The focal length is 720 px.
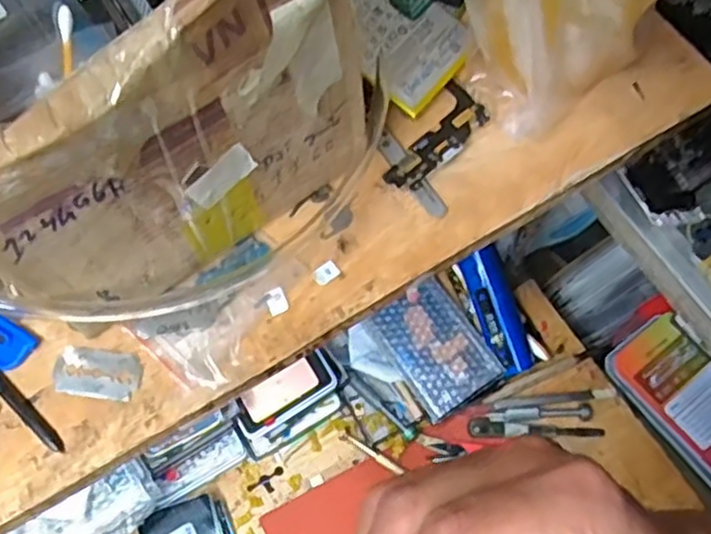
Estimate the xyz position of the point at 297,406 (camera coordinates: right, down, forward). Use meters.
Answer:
(-0.055, 0.132, 0.688)

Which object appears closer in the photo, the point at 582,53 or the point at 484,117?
the point at 582,53

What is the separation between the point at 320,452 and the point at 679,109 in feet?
1.54

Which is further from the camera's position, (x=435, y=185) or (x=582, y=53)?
(x=435, y=185)

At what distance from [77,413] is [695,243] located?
0.43 m

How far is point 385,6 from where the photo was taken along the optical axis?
0.39 metres

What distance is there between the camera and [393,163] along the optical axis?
0.37m

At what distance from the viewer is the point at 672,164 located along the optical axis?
1.809 feet

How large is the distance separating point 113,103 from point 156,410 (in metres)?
0.17

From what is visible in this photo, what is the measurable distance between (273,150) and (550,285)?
25.03 inches

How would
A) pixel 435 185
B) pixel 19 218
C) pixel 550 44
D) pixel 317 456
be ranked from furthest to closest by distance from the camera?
pixel 317 456 → pixel 435 185 → pixel 550 44 → pixel 19 218

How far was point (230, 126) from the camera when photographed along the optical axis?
27.6cm

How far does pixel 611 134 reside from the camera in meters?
0.38

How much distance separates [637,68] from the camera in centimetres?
38.5

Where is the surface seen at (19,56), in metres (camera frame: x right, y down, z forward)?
(-0.138, -0.087, 0.299)

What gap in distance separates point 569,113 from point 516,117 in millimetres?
27

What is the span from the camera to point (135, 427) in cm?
33.6

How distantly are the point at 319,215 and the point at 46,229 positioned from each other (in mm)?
141

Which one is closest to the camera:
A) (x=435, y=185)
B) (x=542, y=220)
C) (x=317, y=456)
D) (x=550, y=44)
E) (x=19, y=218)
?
(x=19, y=218)

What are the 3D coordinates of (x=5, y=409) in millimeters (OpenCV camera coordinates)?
(-164, 66, 338)

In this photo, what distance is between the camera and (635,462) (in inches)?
27.29

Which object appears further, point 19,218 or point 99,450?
point 99,450

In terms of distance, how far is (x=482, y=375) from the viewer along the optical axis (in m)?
0.69
